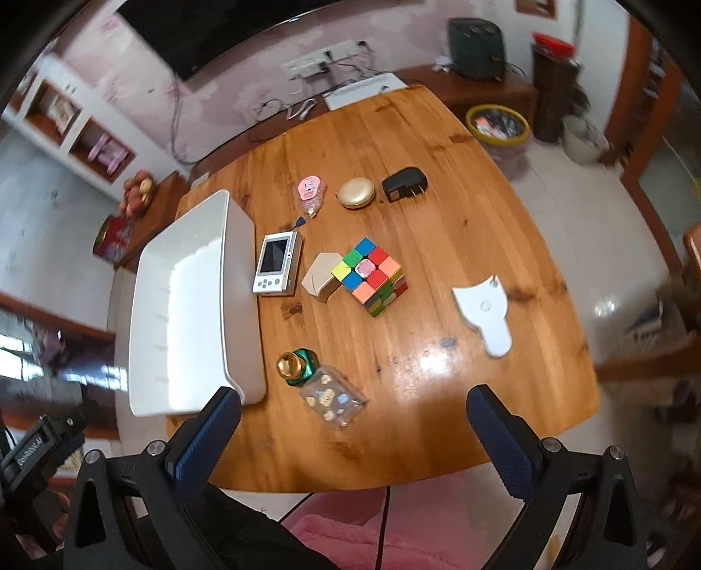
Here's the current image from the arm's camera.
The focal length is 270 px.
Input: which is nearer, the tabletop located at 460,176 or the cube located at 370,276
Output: cube
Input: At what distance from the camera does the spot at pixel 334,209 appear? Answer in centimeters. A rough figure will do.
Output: 39
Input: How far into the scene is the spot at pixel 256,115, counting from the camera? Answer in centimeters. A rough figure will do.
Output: 105
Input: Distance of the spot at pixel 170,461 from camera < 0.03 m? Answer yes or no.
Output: No
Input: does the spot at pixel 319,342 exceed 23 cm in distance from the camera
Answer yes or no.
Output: Yes
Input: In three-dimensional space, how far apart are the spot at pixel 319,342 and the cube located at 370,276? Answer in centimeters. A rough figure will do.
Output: 11
